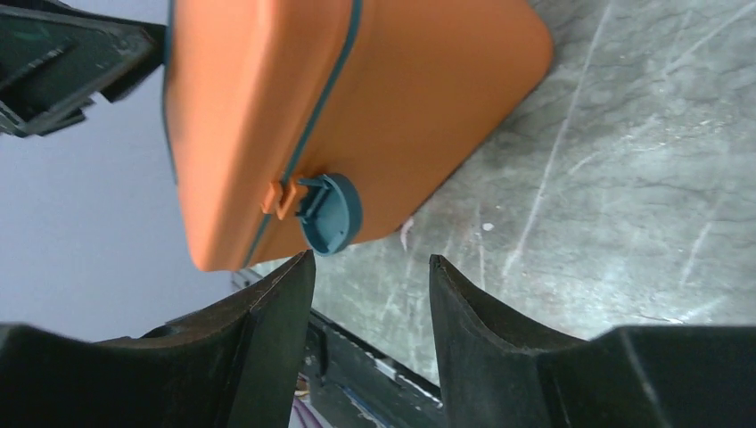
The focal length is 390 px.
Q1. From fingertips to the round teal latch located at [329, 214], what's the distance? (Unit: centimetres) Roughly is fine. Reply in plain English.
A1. From the end effector fingertips to the round teal latch located at [329, 214] it is 6 cm.

